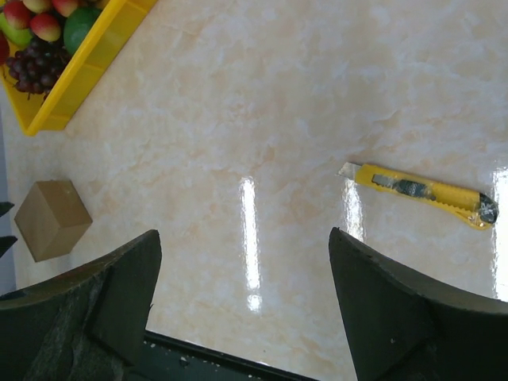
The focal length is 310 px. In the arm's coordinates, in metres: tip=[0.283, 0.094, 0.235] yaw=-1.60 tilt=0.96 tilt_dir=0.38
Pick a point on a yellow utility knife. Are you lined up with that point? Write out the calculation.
Yellow utility knife: pixel (475, 208)
Where the gripper would land if lowered vertically: (347, 207)
Error right in the picture: about 0.117 m
Error up in the picture: about 0.004 m
Picture right, in the arm's axes = (cos(yaw), sin(yaw)) = (cos(-1.60), sin(-1.60)) = (-0.029, -1.000)
Picture up, in the arm's axes = (-sin(yaw), cos(yaw)) = (1.000, -0.029)
Move = error right * picture right + error up * picture up = 0.117 * (-0.029, -1.000) + 0.004 * (1.000, -0.029) = (0.001, -0.117) m
Target = tip + move = (0.283, 0.094) + (0.001, -0.117) = (0.284, -0.023) m
Length of the move = sqrt(0.001^2 + (-0.117)^2) = 0.117 m
Lined up (within 0.02 m)? 0.117 >= 0.02, so no
